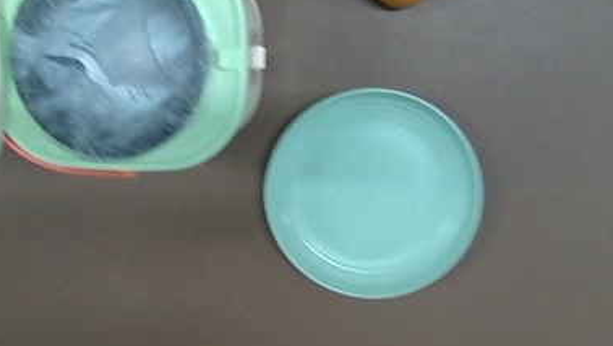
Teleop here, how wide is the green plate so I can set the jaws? 201 mm.
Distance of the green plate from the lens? 597 mm.
